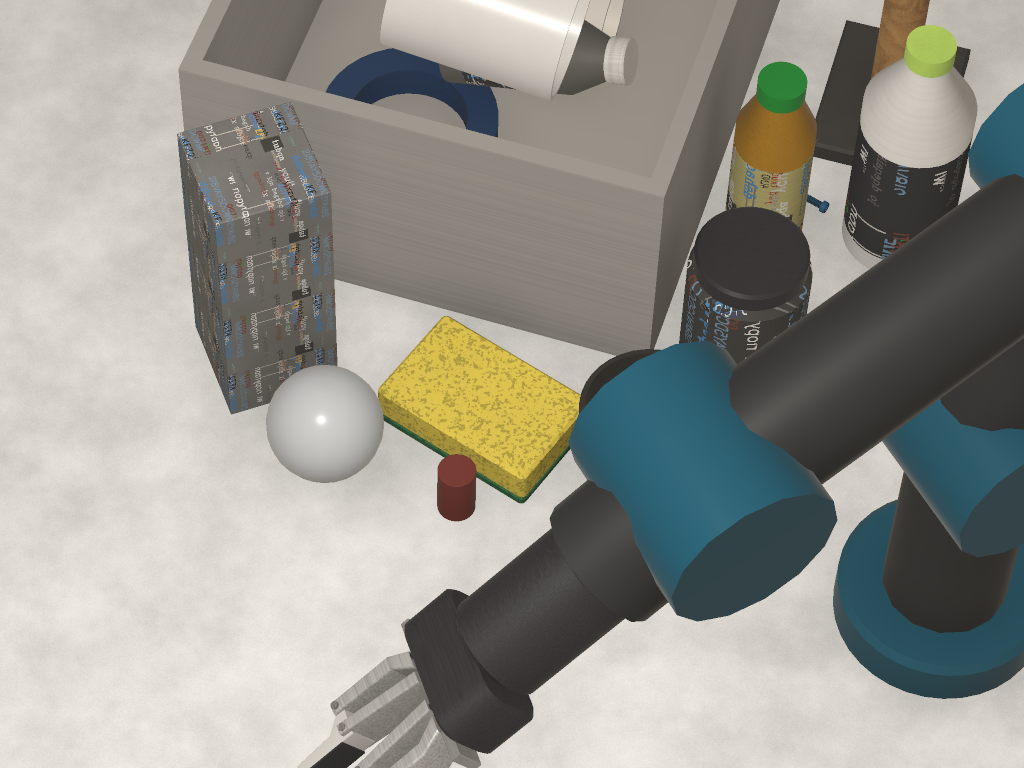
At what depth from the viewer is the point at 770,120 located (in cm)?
206.2

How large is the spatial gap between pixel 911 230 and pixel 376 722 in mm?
539

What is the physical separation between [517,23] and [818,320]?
1.401 feet

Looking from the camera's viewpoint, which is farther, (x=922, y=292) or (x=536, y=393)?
(x=536, y=393)

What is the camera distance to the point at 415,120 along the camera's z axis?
199.7cm

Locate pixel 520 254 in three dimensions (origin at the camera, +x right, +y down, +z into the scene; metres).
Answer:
(0.005, -0.078, 2.058)

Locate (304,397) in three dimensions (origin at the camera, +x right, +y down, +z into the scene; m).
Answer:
(-0.122, 0.008, 2.007)

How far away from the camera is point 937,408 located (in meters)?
1.82

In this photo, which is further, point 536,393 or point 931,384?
point 536,393

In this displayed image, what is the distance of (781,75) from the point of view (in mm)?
2056

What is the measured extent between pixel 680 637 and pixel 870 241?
0.987ft

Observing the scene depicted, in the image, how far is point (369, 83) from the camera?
2.20m

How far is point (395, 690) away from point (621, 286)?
386mm

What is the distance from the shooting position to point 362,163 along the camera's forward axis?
2.03m

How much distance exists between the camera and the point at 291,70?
2.23 meters

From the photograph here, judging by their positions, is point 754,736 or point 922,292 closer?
point 922,292

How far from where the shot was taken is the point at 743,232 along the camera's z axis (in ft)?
6.69
